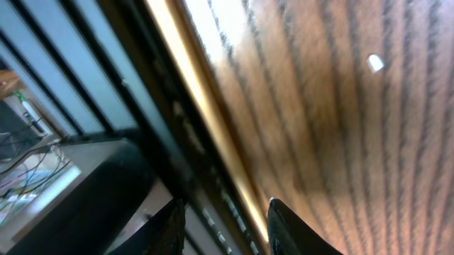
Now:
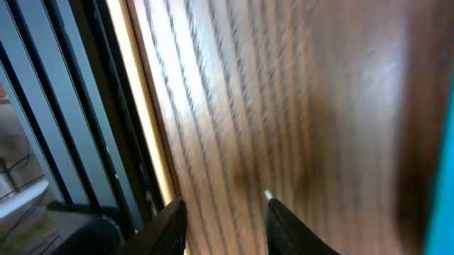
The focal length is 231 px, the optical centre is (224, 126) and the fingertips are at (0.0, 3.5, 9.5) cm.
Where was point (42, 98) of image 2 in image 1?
out of view
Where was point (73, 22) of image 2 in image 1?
out of view
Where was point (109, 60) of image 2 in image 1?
out of view
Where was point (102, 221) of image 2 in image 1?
[123, 148]
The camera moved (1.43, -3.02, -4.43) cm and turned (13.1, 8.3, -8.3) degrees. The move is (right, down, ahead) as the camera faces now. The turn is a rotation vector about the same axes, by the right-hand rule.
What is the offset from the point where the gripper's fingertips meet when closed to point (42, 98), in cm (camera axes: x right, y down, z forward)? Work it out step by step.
In image 1: out of view, so can't triangulate
Estimated depth ≈ 10.8 cm
Right of the camera = (x - centre x) * depth / focal length = (42 - 224) * 10.8 / 231 = -8.5 cm
Down from the camera = (y - centre y) * depth / focal length = (98 - 126) * 10.8 / 231 = -1.3 cm
From the fingertips = (right, down, depth) - fingertips = (-8.5, -1.3, 10.8) - (0.0, 3.5, 9.5) = (-8.5, -4.8, 1.3) cm
Between the fingers? no
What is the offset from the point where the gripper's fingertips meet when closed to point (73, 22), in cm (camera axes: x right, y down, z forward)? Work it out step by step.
In image 1: out of view, so can't triangulate
Estimated depth ≈ 9.0 cm
Right of the camera = (x - centre x) * depth / focal length = (73 - 224) * 9.0 / 231 = -5.9 cm
Down from the camera = (y - centre y) * depth / focal length = (22 - 126) * 9.0 / 231 = -4.1 cm
From the fingertips = (right, down, depth) - fingertips = (-5.9, -4.1, 9.0) - (0.0, 3.5, 9.5) = (-5.9, -7.6, -0.5) cm
Between the fingers? no
